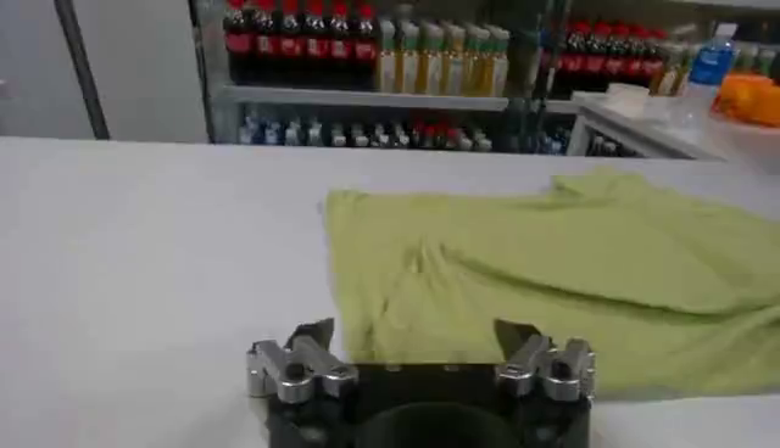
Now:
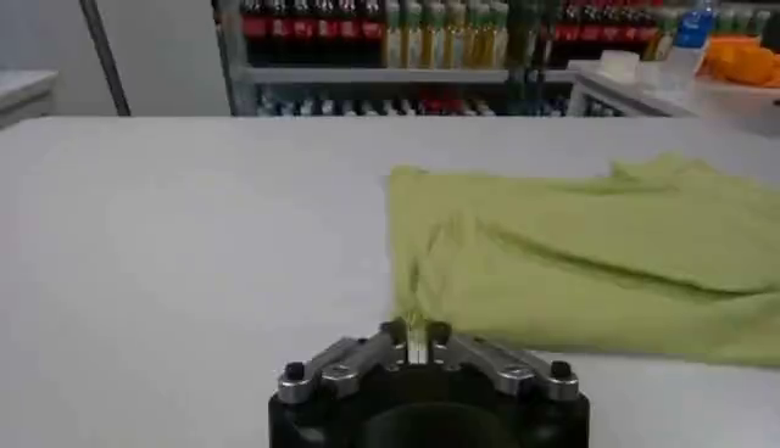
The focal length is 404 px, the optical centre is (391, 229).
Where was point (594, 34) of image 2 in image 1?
[598, 66]
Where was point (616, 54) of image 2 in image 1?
[623, 87]
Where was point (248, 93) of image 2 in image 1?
[230, 112]
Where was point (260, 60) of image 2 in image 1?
[244, 78]
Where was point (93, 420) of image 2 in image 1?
out of view
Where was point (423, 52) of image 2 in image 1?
[419, 77]
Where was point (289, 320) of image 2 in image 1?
out of view
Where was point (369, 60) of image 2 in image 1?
[361, 82]
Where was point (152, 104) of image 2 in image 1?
[127, 122]
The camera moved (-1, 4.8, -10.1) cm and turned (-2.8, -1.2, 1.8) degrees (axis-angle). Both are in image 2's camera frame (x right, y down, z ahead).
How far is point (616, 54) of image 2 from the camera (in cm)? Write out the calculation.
Match in image 1: (623, 87)
Lens distortion: small
With the camera's turn undone = (623, 87) rotated by (2.8, 1.2, -1.8) degrees = (634, 55)
Parallax in x = 634 − 616 = 18 px
Pixels from centre = 634 − 391 = 243 px
Depth = (focal length × move right − pixels from centre × move ahead) / parallax = (404 × (-1) − 243 × (-10.1)) / 18 = (-404 − (-2454.3)) / 18 = 2050.3 / 18 = 113.9 cm
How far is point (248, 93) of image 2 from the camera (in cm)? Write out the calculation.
Match in image 1: (230, 112)
Lens distortion: small
With the camera's turn undone = (230, 112) rotated by (2.8, 1.2, -1.8) degrees = (233, 96)
Parallax in x = 233 − 248 = -15 px
Pixels from centre = 233 − 391 = -158 px
Depth = (focal length × move right − pixels from centre × move ahead) / parallax = (404 × (-1) − (-158) × (-10.1)) / (-15) = (-404 − 1595.8) / (-15) = -1999.8 / (-15) = 133.3 cm
